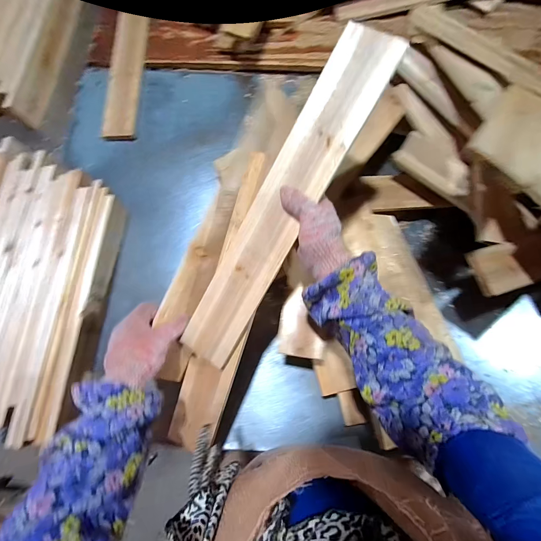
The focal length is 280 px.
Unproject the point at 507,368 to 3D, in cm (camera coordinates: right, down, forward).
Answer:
(49.1, 20.3, 58.2)

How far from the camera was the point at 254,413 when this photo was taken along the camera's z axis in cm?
57.0

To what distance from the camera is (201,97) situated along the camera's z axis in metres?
0.73

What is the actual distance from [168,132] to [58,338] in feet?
1.73

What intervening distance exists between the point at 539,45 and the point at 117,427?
1.31m

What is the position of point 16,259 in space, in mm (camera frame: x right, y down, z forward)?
(-503, -21, 557)

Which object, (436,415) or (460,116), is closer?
(436,415)

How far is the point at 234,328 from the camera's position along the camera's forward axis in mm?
418

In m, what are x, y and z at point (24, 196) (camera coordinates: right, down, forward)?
(-0.510, -0.154, 0.584)

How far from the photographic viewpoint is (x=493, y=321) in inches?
24.47

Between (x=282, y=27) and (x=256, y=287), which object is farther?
(x=282, y=27)

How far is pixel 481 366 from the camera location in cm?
58.9

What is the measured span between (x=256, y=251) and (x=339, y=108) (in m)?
0.21

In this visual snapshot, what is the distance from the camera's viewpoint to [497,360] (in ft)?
1.93

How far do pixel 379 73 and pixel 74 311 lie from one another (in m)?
0.63

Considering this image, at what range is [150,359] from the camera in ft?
1.26

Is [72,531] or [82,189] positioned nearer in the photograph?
[72,531]

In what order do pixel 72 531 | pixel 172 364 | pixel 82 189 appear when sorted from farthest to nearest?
pixel 82 189 > pixel 172 364 > pixel 72 531

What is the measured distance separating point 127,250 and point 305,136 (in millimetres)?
478

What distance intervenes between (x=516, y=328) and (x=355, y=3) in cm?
95.3

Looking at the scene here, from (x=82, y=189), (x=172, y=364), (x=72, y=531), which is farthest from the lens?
(x=82, y=189)

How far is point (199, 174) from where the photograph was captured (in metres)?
0.69

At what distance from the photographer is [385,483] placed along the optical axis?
0.24 metres
